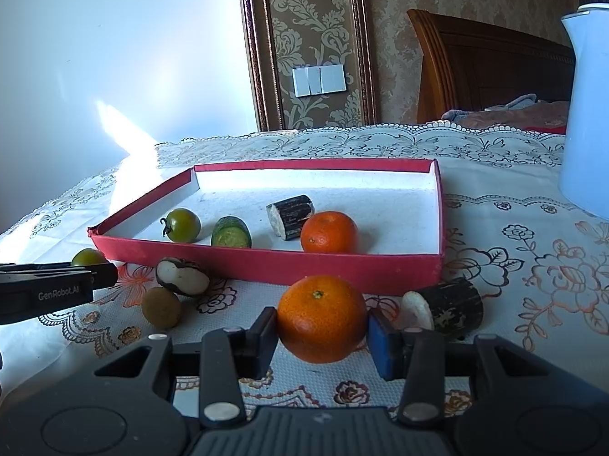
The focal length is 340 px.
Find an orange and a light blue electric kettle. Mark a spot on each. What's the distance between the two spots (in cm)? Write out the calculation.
Orange: pixel (322, 312), depth: about 12.7 cm
Light blue electric kettle: pixel (603, 133), depth: about 24.6 cm
Difference across the image: about 31.7 cm
Depth difference = 24.6 - 12.7 = 11.9 cm
Distance = sqrt(difference across the image^2 + depth difference^2) = sqrt(31.7^2 + 11.9^2) = 33.9 cm
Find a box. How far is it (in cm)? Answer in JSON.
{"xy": [393, 199], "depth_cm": 34.3}
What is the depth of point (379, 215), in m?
0.317
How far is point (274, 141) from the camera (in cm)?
64.9
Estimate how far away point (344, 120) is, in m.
1.075
